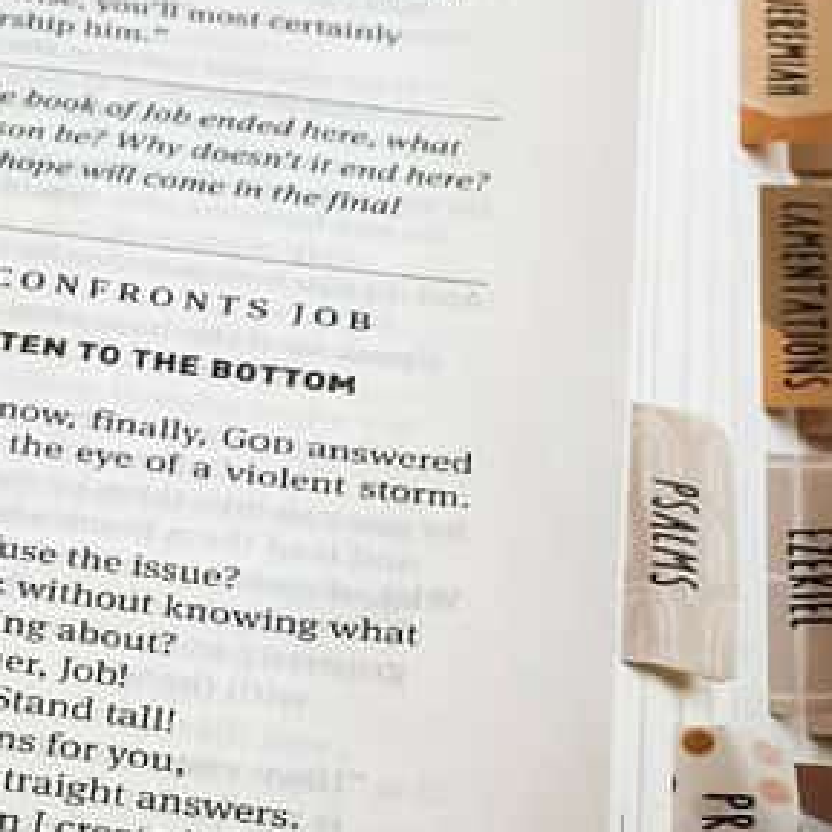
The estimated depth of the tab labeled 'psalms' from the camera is 0.346 m.
